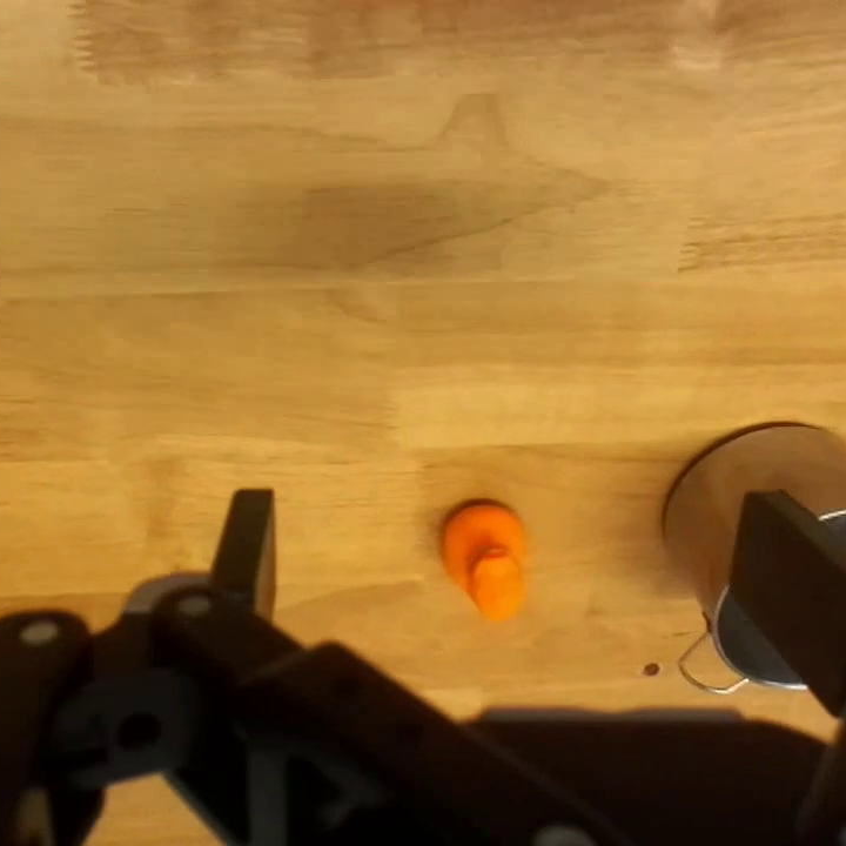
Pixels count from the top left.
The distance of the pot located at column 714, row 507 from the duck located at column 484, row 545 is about 9.5 centimetres.
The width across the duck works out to 3.8 centimetres.
